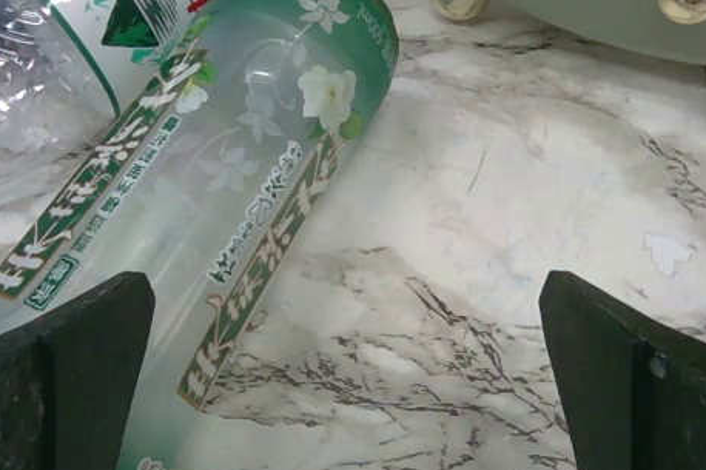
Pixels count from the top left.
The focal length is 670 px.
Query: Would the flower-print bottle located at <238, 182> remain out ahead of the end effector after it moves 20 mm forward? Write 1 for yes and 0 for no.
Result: 1
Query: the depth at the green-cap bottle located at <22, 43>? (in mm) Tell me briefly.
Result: Approximately 205 mm.
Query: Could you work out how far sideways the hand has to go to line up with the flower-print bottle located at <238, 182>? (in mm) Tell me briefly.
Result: From here, 27 mm to the left.
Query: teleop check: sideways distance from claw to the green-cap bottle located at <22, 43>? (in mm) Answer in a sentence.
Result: It comes to 100 mm to the left.
